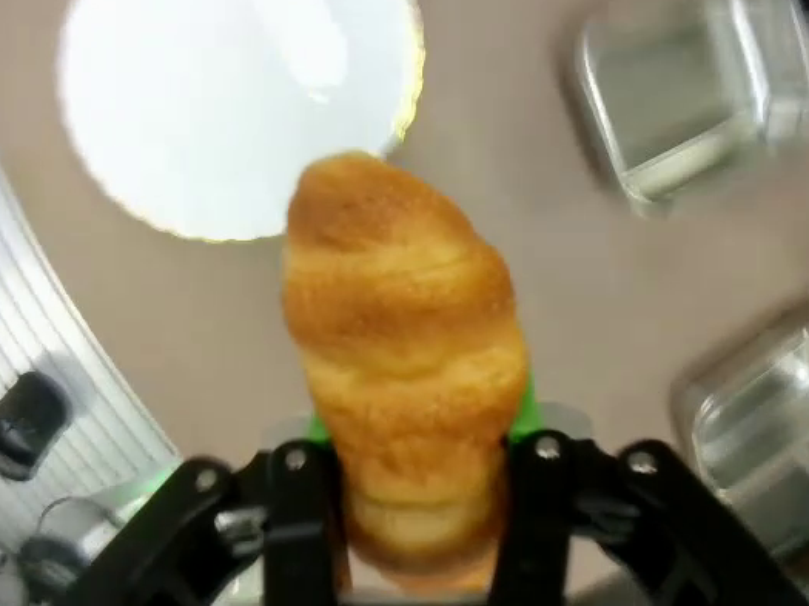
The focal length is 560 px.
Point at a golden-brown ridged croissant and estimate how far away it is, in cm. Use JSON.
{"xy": [399, 375], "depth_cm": 10.0}
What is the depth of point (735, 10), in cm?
33.3
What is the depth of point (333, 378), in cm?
10.3
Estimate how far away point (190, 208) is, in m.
0.332
